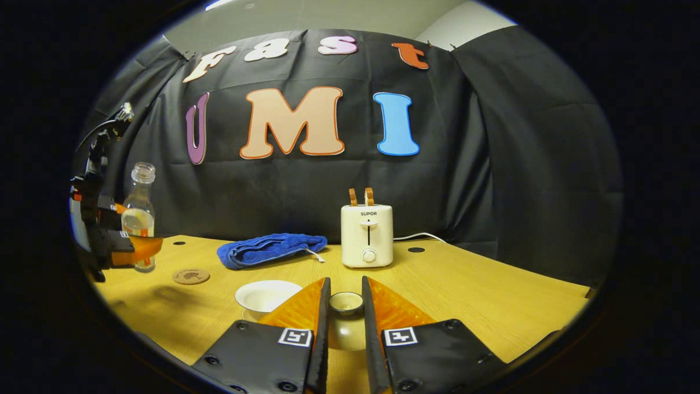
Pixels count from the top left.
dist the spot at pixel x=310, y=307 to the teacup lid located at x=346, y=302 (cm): 2.8
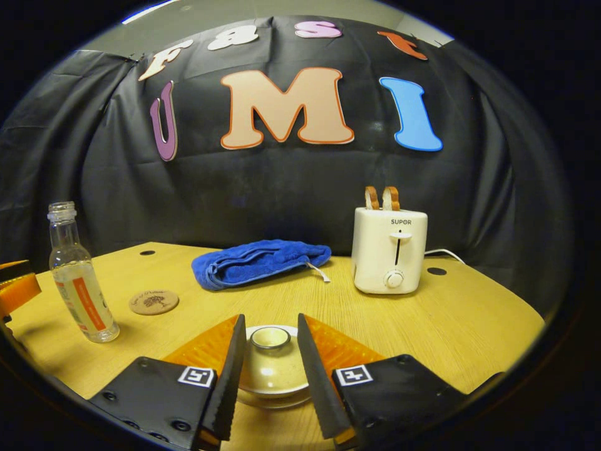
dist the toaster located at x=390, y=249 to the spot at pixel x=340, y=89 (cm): 53.2
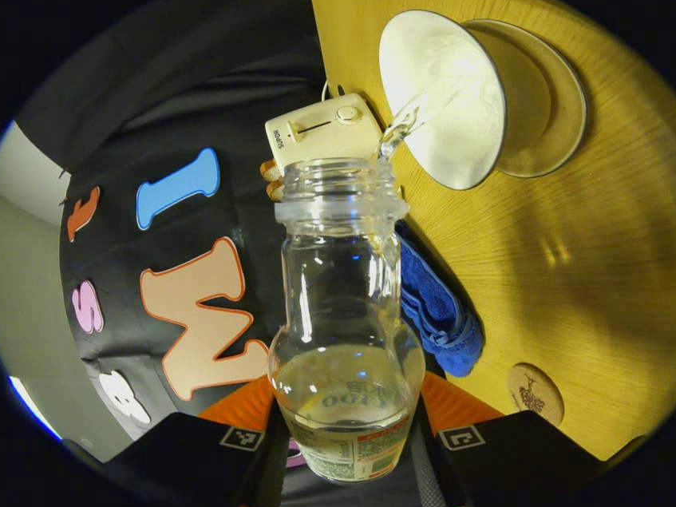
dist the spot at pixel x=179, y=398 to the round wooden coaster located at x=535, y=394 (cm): 67.8
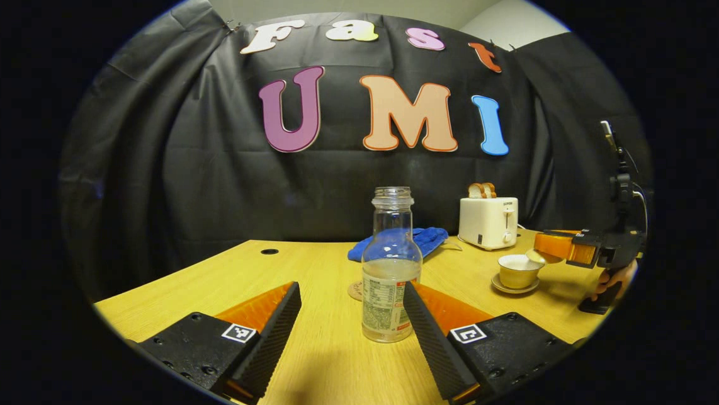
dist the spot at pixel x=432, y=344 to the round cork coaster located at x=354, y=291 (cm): 26.1
